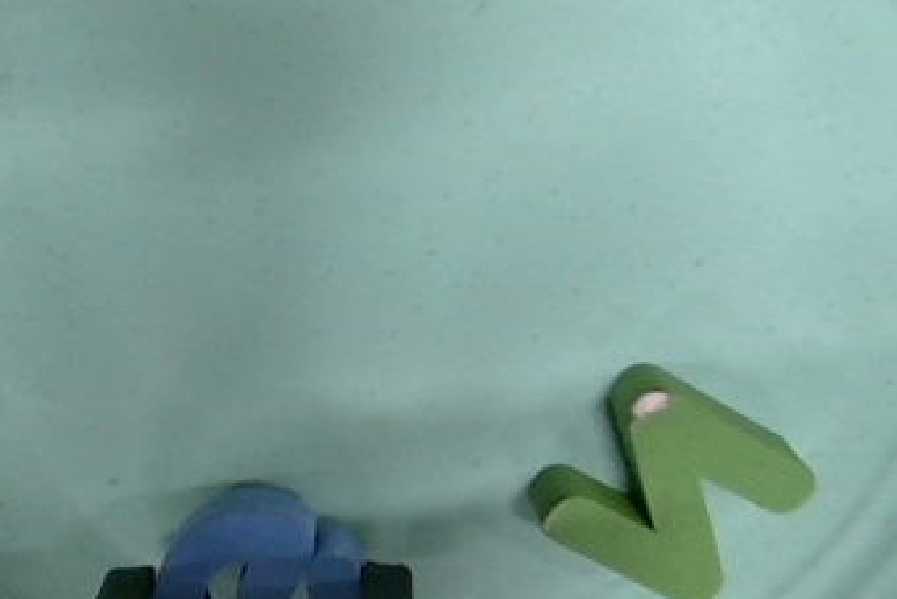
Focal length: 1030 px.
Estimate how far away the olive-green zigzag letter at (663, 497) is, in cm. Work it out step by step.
Actual size ≈ 3.0 cm
Opposite edges: (606, 566), (734, 412)
Size in pixels = √((734 - 606)² + (566 - 412)²) = 200 px
Depth = focal length × actual size / size in pixels = 1030 × 3.0 / 200 = 15.4 cm
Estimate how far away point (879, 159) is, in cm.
13.4
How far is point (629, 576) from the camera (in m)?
0.15
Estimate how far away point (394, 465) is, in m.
0.15
